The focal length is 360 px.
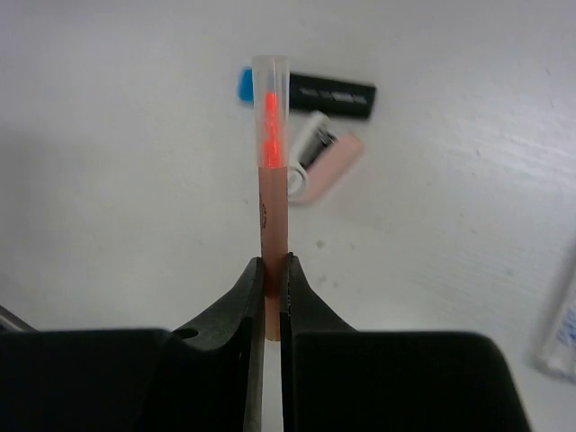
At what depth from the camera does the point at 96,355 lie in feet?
0.105

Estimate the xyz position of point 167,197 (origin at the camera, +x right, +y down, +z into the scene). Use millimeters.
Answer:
(-109, -19, 317)

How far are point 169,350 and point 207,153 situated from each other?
284mm

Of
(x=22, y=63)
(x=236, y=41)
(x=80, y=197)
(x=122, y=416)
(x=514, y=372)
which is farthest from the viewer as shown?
(x=22, y=63)

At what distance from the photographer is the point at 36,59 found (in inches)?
14.49

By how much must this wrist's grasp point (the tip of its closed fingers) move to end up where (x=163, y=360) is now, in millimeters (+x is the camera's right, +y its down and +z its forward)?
(-6, -6, -116)

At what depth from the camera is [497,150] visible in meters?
0.234

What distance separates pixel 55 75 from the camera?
1.180 feet

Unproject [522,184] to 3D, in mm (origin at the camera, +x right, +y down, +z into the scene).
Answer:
(152, -22, 229)

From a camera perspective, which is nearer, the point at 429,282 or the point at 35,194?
the point at 429,282

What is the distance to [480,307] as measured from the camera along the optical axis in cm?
23.8

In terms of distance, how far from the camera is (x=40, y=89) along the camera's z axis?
366 millimetres

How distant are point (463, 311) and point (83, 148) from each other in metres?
0.365

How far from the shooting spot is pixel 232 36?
29.5cm

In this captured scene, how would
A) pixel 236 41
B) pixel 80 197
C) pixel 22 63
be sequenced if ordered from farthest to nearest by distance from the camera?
pixel 22 63 → pixel 80 197 → pixel 236 41

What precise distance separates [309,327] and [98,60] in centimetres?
37.0

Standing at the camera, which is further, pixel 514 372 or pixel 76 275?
pixel 76 275

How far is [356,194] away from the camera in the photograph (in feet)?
0.865

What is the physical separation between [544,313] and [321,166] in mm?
173

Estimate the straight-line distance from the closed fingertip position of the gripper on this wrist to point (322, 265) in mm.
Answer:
128

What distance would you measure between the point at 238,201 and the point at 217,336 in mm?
229

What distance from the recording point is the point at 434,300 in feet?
0.811

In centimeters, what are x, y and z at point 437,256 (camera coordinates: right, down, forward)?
(10.3, 2.7, 24.6)

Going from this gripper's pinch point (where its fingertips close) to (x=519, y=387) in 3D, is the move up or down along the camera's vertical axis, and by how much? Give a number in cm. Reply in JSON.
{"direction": "down", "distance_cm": 9.2}

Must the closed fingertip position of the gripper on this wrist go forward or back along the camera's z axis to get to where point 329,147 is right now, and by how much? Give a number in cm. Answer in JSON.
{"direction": "forward", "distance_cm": 10.1}

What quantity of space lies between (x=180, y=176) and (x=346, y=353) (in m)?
0.303
